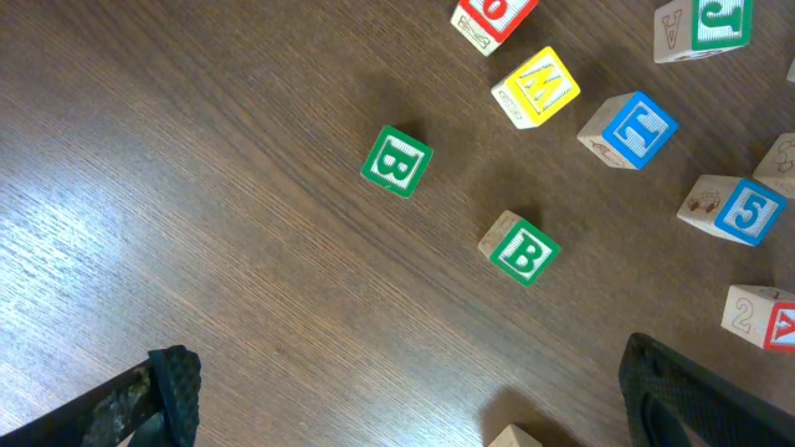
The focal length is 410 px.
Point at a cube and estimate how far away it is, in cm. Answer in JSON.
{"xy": [733, 206], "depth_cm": 22.1}
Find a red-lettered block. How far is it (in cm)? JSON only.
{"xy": [476, 22], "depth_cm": 20.7}
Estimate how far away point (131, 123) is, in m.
0.242
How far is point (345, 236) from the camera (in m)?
0.255
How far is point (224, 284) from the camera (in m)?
0.260
